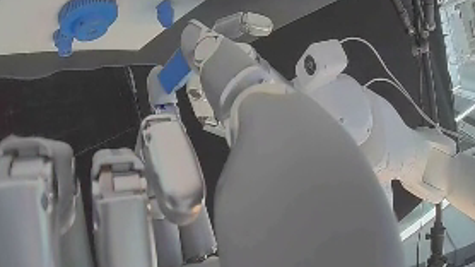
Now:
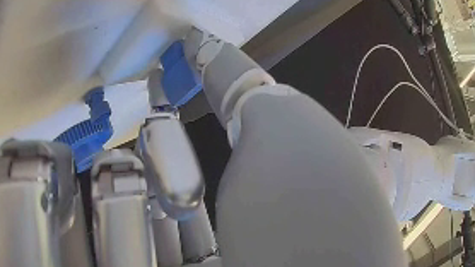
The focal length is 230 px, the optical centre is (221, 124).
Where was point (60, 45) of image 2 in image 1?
out of view
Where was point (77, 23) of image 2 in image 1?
out of view
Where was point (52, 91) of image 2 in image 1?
out of view
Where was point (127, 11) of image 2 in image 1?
out of view
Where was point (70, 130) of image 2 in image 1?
out of view
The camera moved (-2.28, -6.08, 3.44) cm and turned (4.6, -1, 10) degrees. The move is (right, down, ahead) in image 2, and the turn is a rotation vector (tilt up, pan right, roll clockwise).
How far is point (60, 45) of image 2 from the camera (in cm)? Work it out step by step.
In image 1: out of view, so can't triangulate
Depth ≈ 7.9 cm
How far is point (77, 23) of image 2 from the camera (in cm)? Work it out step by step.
In image 1: out of view, so can't triangulate
Depth ≈ 7.5 cm
